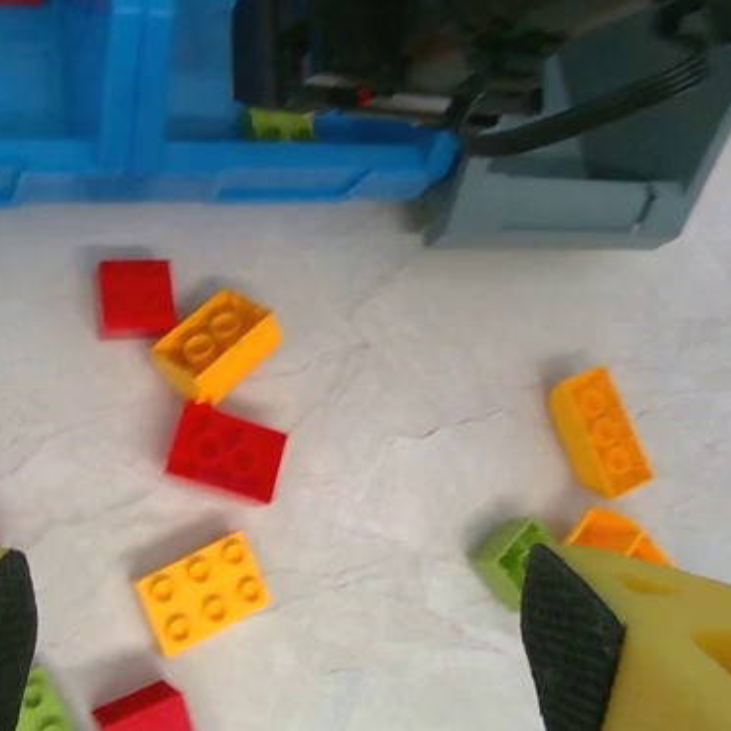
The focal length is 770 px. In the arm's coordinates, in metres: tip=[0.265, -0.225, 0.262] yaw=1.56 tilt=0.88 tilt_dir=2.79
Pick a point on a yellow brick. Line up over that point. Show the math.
Yellow brick: pixel (206, 593)
Spot straight below the gripper: (49, 585)
Offset right in the image ≈ 0.059 m
Offset up in the image ≈ -0.002 m
Image right, in the arm's axes = (cos(yaw), sin(yaw)) = (cos(1.56), sin(1.56)) = (0.011, 1.000)
Image up, in the arm's axes = (-sin(yaw), cos(yaw)) = (-1.000, 0.011)
Move = offset right · image right + offset up · image up = 0.059 · (0.011, 1.000) + (-0.002) · (-1.000, 0.011) = (0.003, 0.059) m
Goal = tip + move = (0.265, -0.225) + (0.003, 0.059) = (0.268, -0.166) m
Distance to move = √(0.003² + 0.059²) = 0.059 m
Lined up before the move (within 0.02 m)? 0.059 ≥ 0.02, so no
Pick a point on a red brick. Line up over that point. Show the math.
Red brick: pixel (227, 452)
Spot straight below the gripper: (49, 585)
Offset right in the image ≈ 0.066 m
Offset up in the image ≈ 0.053 m
Image right, in the arm's axes = (cos(yaw), sin(yaw)) = (cos(1.56), sin(1.56)) = (0.011, 1.000)
Image up, in the arm's axes = (-sin(yaw), cos(yaw)) = (-1.000, 0.011)
Move = offset right · image right + offset up · image up = 0.066 · (0.011, 1.000) + 0.053 · (-1.000, 0.011) = (-0.052, 0.067) m
Goal = tip + move = (0.265, -0.225) + (-0.052, 0.067) = (0.213, -0.158) m
Distance to move = √((-0.052)² + 0.067²) = 0.085 m
Lined up before the move (within 0.02 m)? 0.085 ≥ 0.02, so no
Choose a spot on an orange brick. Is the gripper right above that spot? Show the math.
Orange brick: pixel (217, 343)
Spot straight below the gripper: (49, 585)
Offset right in the image ≈ 0.061 m
Offset up in the image ≈ 0.101 m
Image right, in the arm's axes = (cos(yaw), sin(yaw)) = (cos(1.56), sin(1.56)) = (0.011, 1.000)
Image up, in the arm's axes = (-sin(yaw), cos(yaw)) = (-1.000, 0.011)
Move = offset right · image right + offset up · image up = 0.061 · (0.011, 1.000) + 0.101 · (-1.000, 0.011) = (-0.100, 0.062) m
Goal = tip + move = (0.265, -0.225) + (-0.100, 0.062) = (0.165, -0.163) m
Distance to move = √((-0.100)² + 0.062²) = 0.118 m
Lined up (within 0.02 m)? 0.118 ≥ 0.02, so no
